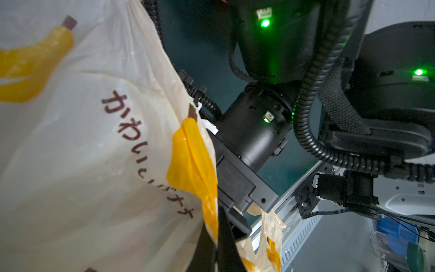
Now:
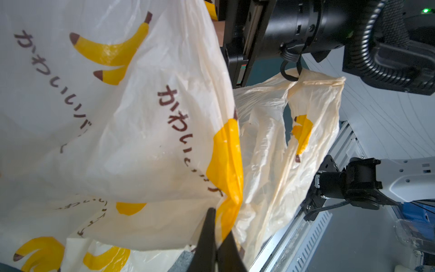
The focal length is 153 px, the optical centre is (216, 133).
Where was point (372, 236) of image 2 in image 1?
[351, 243]
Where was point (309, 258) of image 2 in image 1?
[295, 252]
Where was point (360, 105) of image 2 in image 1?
hidden
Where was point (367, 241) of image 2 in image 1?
[346, 246]
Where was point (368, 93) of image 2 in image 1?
hidden
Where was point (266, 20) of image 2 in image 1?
moved
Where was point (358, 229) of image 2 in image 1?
[341, 234]
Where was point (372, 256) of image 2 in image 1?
[348, 260]
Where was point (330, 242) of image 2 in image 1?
[316, 241]
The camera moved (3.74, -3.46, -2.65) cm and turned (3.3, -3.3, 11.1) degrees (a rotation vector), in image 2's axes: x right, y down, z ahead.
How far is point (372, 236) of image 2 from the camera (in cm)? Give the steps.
Match in image 1: (351, 243)
Lens distortion: small, but non-square pixels can throw off triangulation
Depth ≈ 48.4 cm
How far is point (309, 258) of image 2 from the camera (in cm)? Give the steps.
Match in image 1: (295, 252)
Lens distortion: small, but non-square pixels can throw off triangulation
Depth ≈ 36.0 cm
